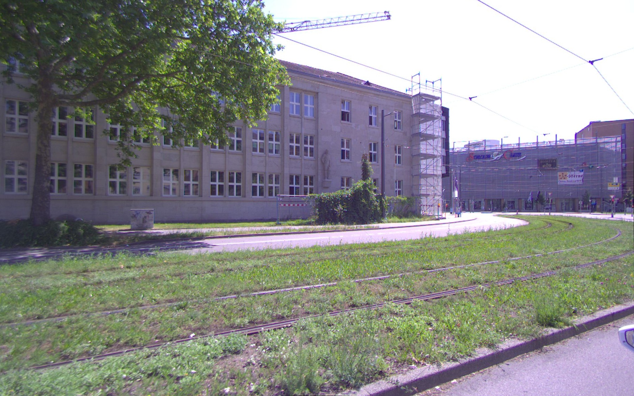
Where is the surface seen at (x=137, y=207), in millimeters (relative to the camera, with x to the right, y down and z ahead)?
(-10044, 380, 17911)

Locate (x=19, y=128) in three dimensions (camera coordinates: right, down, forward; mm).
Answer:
(-17993, -4171, 19532)

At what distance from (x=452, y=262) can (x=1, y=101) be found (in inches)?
1016

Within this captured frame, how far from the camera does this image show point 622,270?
20.8 ft

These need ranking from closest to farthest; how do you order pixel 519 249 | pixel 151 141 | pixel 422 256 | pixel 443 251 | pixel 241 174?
pixel 422 256 < pixel 443 251 < pixel 519 249 < pixel 151 141 < pixel 241 174

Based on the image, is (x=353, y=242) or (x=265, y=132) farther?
(x=265, y=132)

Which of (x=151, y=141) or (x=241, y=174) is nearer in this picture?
(x=151, y=141)

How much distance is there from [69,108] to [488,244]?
81.0ft

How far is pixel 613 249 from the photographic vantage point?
9.76m

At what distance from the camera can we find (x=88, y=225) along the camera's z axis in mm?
13225

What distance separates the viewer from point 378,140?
32575 millimetres

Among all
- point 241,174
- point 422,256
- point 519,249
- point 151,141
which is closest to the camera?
point 422,256

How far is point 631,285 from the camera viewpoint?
16.7 ft

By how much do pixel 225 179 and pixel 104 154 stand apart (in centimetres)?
805

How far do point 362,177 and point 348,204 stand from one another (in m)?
2.67

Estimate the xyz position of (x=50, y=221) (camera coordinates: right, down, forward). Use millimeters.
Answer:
(-10162, 769, 12266)

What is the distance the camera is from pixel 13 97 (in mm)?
19561

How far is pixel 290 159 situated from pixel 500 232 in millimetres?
17791

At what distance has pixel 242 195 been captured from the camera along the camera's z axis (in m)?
25.8

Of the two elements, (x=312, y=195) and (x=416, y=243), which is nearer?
(x=416, y=243)

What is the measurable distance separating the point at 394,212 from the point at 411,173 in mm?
7569

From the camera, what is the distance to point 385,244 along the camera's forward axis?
33.7ft

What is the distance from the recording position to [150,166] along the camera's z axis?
22851 mm
